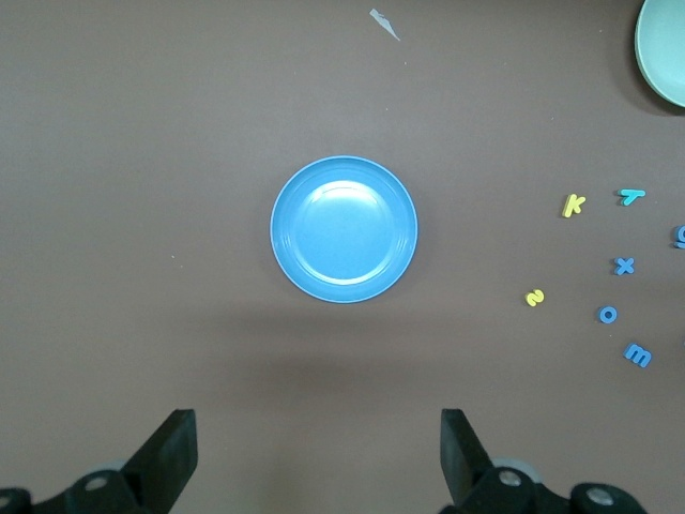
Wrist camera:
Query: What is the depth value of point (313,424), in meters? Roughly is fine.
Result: 0.61 m
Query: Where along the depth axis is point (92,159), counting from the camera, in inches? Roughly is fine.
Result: 22 in
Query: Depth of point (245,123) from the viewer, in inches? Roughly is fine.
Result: 22 in
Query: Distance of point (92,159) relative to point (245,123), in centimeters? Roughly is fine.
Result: 21 cm
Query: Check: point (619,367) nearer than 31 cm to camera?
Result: no
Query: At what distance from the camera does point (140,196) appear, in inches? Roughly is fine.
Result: 22 in
